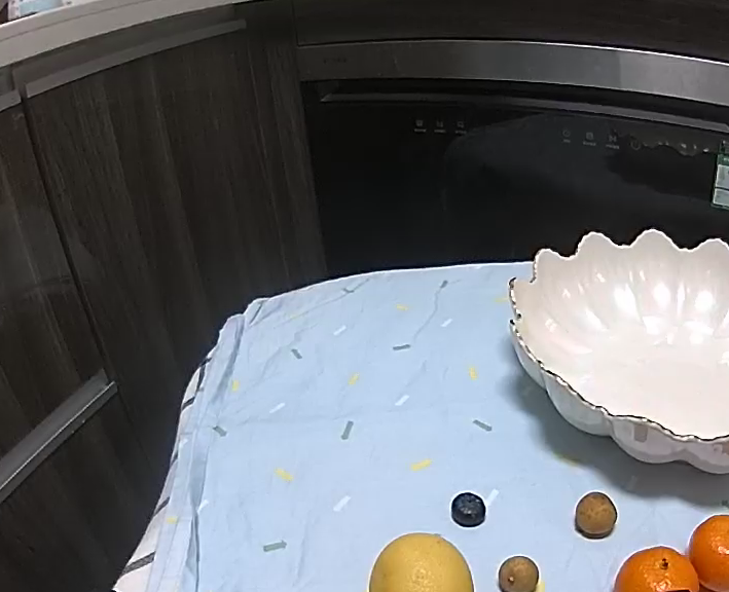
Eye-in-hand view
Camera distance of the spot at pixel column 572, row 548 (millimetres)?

337 millimetres

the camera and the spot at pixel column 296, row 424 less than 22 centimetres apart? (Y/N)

N

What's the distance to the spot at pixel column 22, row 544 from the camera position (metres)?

0.559 metres

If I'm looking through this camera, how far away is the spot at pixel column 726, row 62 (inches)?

22.5 inches

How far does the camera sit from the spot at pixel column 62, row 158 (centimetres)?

56.9 centimetres

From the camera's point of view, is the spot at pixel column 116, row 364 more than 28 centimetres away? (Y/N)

Y

